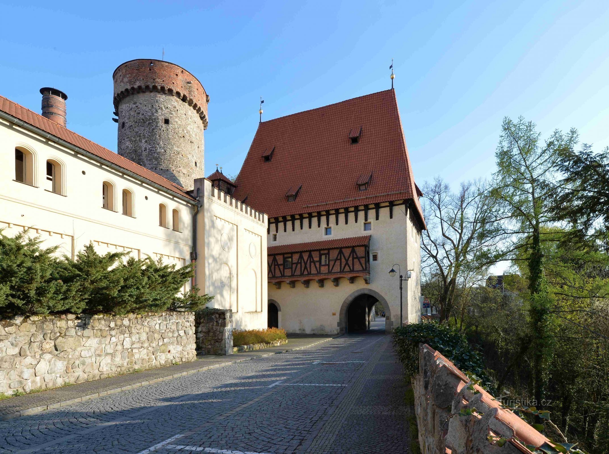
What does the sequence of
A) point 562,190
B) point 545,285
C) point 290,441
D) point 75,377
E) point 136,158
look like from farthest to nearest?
point 136,158, point 545,285, point 562,190, point 75,377, point 290,441

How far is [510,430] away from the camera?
187cm

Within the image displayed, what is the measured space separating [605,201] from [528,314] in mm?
12037

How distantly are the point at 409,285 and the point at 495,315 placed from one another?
537 centimetres

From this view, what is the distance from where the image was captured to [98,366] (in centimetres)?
994

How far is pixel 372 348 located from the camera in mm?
17484

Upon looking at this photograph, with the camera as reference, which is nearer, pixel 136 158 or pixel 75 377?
pixel 75 377

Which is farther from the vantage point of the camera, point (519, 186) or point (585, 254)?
point (519, 186)

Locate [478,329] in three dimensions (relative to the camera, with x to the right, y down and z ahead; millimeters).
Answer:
(12111, 7117, 30469)

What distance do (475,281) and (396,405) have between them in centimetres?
2671

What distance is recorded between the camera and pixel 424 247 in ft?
115

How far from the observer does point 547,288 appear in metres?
19.1

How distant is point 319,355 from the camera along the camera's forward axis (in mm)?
15359

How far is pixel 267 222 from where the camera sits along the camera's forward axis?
28641mm

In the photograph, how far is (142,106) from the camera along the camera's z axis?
29.7 m

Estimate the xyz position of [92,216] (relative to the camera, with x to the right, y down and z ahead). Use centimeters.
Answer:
(-672, -33, 1392)

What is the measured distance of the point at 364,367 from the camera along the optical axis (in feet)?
39.1

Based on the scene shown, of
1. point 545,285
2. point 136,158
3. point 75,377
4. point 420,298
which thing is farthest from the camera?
point 420,298

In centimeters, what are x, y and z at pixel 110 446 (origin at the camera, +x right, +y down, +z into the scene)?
(-230, 261, 520)

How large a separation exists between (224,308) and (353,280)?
11101mm

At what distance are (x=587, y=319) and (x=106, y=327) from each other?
17402mm

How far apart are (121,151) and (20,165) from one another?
60.1 feet
